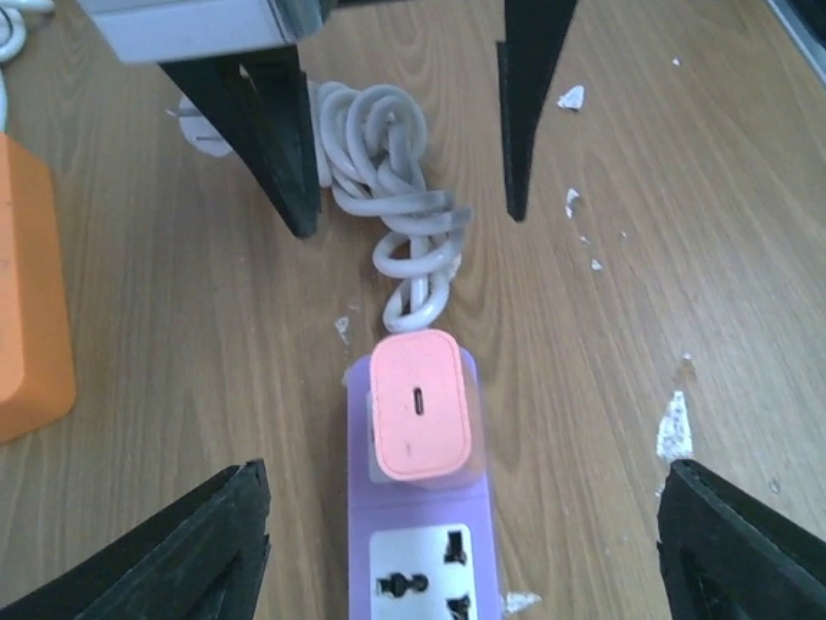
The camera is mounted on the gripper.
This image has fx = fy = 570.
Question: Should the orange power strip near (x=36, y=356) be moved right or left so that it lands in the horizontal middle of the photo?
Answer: right

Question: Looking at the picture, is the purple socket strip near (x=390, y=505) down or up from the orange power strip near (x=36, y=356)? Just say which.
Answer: down

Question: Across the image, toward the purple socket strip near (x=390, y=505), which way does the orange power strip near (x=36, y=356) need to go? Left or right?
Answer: right

